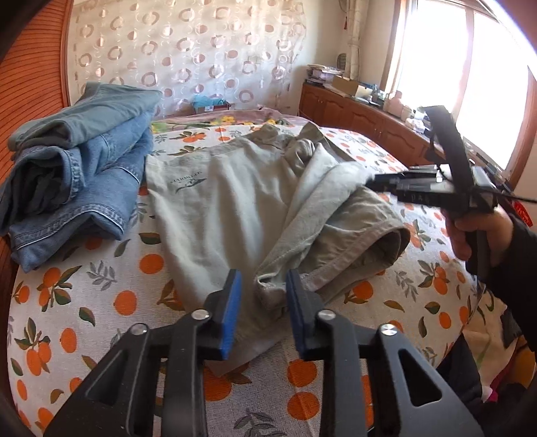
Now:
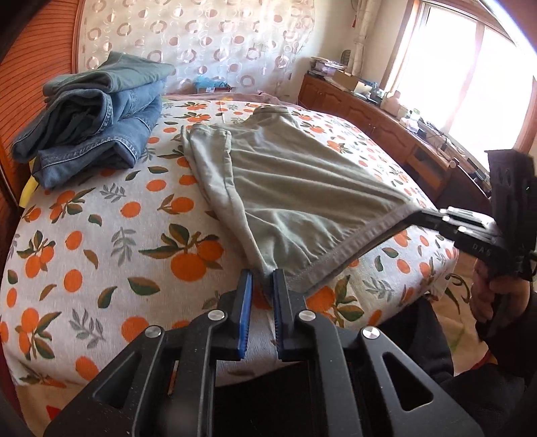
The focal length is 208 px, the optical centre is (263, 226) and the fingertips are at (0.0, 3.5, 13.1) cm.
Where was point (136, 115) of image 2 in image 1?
[118, 163]
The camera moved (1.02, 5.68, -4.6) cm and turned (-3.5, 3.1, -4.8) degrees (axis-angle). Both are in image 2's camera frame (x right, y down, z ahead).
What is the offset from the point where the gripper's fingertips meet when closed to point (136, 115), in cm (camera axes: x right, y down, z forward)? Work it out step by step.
Match in image 1: (118, 163)
Lens distortion: too large to triangulate
Estimated depth ≈ 21.4 cm
Right of the camera ≈ -17.4 cm
Down from the camera ≈ -15.2 cm
Offset = (right, down, depth) − fingertips = (-17.4, -15.2, 21.4) − (0.0, 3.5, 13.1) = (-17.4, -18.7, 8.3) cm
Would the fingertips close on that exact spot? no
